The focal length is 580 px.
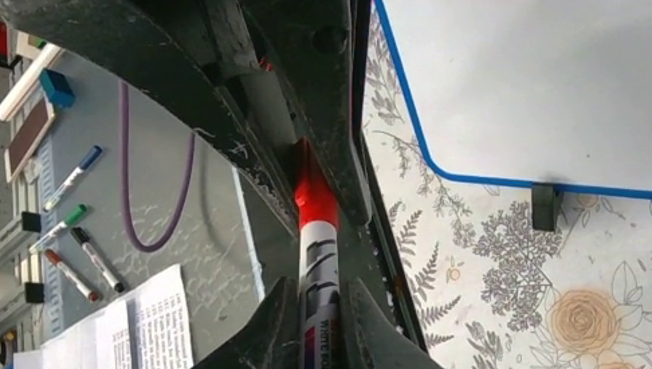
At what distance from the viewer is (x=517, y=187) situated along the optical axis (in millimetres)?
374

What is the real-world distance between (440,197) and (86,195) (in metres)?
0.50

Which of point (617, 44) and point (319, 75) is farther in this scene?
point (617, 44)

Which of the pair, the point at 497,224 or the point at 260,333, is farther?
the point at 497,224

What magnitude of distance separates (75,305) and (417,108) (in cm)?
52.6

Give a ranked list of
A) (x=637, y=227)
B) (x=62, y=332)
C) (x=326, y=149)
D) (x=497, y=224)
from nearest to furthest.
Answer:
1. (x=326, y=149)
2. (x=637, y=227)
3. (x=497, y=224)
4. (x=62, y=332)

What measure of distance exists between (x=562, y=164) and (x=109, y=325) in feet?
1.67

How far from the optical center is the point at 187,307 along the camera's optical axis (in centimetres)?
57.4

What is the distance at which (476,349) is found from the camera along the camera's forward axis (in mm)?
388

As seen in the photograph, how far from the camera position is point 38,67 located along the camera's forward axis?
0.86 metres

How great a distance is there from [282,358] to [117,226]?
25.04 inches

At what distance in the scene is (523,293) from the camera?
37.8 cm

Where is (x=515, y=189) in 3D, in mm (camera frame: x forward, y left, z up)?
(398, -130, -4)

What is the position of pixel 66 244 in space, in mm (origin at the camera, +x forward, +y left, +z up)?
(743, 335, -78)

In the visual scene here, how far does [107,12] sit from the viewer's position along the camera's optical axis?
4.19 inches

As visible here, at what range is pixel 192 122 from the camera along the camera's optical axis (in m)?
0.14

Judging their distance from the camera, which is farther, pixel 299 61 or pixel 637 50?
pixel 637 50

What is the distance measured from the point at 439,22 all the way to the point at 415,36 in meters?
0.02

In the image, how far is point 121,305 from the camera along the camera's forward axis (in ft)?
2.07

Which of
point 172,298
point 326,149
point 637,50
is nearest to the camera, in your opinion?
point 326,149

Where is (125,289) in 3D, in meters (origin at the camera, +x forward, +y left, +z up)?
(0.644, 0.225, -0.118)

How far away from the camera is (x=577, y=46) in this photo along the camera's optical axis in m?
0.29

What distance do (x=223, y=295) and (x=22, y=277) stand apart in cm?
41.3
